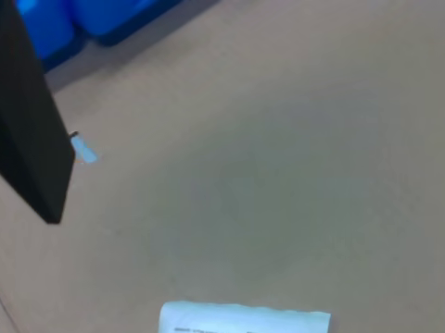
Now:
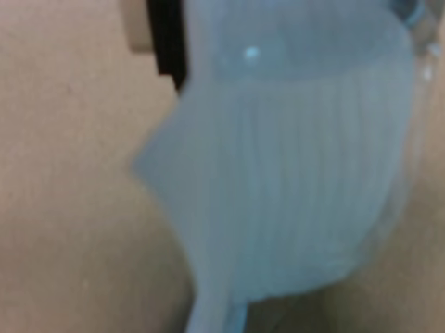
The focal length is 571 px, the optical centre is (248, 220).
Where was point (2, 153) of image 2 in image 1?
[123, 315]
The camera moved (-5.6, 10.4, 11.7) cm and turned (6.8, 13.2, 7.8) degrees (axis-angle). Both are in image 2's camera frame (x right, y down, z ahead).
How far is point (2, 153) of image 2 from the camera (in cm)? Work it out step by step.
Match in image 1: (123, 315)
Lens distortion: small
Without the rotation = (123, 315) rotated by (-6.8, -13.2, -7.8) degrees = (-10, 425)
Parallax in y = 425 − 153 = 272 px
Pixels from centre = 425 − 220 = 205 px
Depth = (focal length × move down − pixels from centre × move ahead) / parallax = (571 × 10.4 − 205 × 11.7) / 272 = (5938.4 − 2398.5) / 272 = 3539.9 / 272 = 13.0 cm
